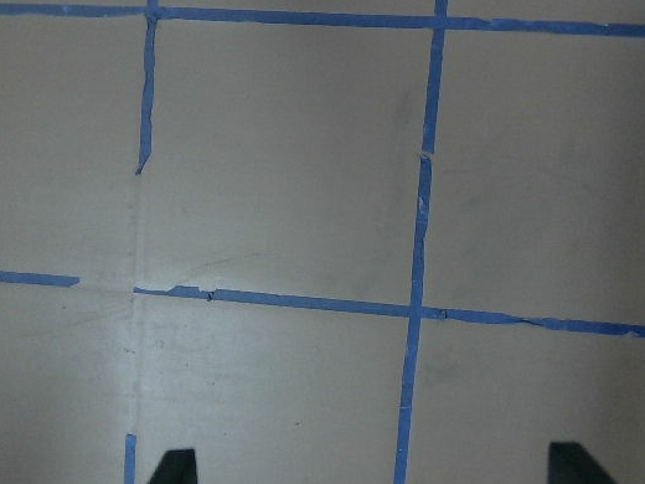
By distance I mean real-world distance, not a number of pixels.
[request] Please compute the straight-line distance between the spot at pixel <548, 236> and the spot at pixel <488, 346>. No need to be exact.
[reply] The distance is about 105 millimetres.
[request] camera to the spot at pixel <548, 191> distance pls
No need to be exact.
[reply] Depth: 473 millimetres.
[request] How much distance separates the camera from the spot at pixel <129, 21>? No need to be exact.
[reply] 501 millimetres or so.
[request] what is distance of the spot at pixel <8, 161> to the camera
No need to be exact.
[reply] 523 millimetres.
